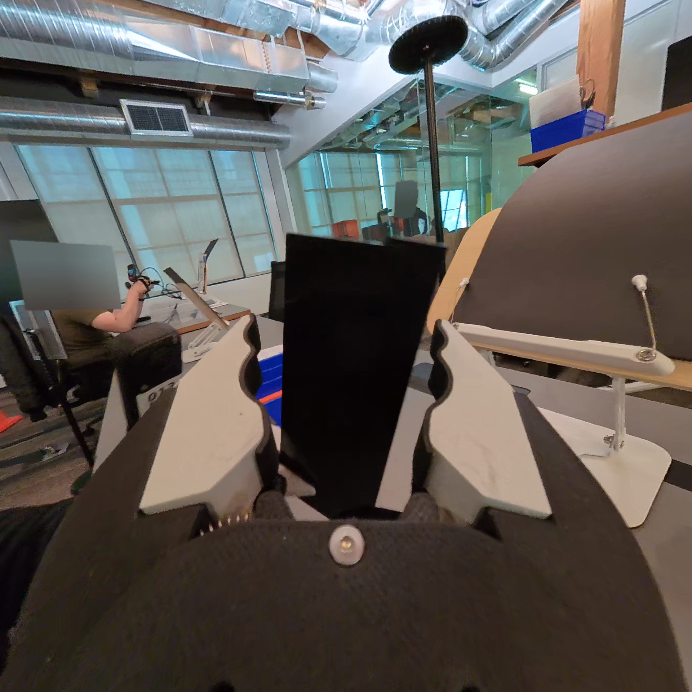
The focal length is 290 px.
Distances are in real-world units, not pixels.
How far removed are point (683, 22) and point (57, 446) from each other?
226.34 inches

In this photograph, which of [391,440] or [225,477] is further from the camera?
[391,440]

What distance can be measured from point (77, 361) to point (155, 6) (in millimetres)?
3192

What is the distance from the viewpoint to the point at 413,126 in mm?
4937

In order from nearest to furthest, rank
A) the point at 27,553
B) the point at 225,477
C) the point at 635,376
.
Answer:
1. the point at 225,477
2. the point at 635,376
3. the point at 27,553

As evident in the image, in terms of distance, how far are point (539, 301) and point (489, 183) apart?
5.00m

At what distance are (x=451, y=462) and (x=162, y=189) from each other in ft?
18.70

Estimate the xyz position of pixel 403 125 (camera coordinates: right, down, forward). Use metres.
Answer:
(0.942, -3.628, 4.787)

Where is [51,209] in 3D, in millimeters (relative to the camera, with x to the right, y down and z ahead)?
(-3825, -1776, 3769)

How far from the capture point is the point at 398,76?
286.8cm

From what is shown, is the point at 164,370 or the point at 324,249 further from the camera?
the point at 164,370

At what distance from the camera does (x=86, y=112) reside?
10.648ft

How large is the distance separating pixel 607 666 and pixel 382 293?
11.7 centimetres

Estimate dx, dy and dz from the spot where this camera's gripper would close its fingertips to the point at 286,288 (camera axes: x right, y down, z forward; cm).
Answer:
(-3.1, -1.4, -0.6)

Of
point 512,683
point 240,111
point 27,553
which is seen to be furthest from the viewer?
point 240,111

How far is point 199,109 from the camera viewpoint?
411.7 cm

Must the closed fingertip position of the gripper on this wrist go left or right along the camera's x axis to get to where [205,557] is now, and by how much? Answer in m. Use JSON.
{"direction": "left", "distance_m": 0.024}

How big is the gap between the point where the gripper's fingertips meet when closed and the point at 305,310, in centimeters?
2.2

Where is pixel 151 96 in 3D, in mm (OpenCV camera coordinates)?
(-2521, -3241, 3764)

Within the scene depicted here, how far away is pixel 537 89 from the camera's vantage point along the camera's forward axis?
3.08 m

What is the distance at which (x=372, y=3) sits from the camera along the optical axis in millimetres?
2439

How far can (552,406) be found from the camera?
48.1cm

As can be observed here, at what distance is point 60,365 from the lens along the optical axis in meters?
1.74

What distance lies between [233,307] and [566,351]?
7.249ft

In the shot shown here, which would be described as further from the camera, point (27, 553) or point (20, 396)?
point (20, 396)

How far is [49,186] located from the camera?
12.223 ft

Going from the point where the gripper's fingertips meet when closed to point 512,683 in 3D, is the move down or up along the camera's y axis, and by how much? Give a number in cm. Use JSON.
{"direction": "down", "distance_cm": 5.8}
